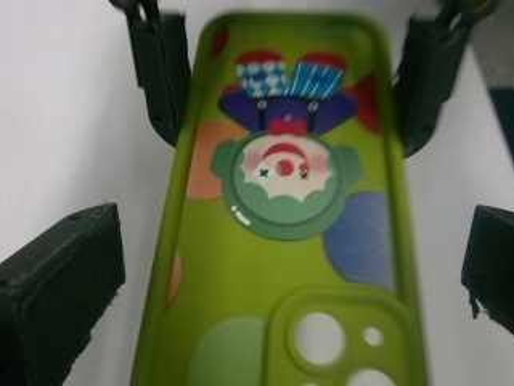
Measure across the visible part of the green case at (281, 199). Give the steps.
Real span ≈ 6.9 cm
Opposite edges: (167, 199), (405, 199)
Span in the image = 405 - 167 = 238 px
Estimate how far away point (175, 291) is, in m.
0.091
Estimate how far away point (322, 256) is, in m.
0.094
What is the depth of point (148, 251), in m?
0.193
